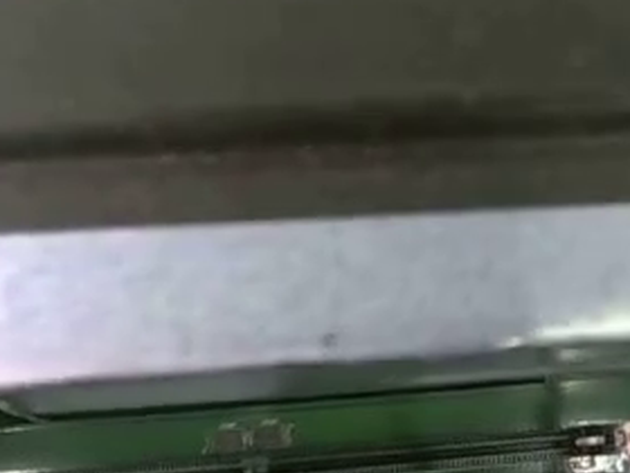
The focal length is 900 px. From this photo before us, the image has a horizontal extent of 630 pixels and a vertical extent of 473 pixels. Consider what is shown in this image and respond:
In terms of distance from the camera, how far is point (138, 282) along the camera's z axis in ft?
0.132

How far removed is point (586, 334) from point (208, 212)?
0.061 ft

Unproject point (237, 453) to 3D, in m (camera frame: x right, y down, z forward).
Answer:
(-0.016, 0.046, 0.185)

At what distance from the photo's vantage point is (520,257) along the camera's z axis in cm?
4.2

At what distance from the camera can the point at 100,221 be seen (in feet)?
0.134

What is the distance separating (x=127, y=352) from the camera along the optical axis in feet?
0.129

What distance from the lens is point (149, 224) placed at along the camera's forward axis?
0.041 metres

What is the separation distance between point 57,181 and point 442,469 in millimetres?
159

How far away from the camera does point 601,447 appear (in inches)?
7.25

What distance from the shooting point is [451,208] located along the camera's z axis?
4.2 cm

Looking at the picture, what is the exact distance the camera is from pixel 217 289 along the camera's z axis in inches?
1.59

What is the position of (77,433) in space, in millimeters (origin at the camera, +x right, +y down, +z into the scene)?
(-49, 41, 184)

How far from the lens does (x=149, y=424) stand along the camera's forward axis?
0.185 metres

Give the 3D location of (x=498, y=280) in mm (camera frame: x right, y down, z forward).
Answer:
(9, 2, 41)

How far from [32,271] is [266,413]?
15.2 centimetres
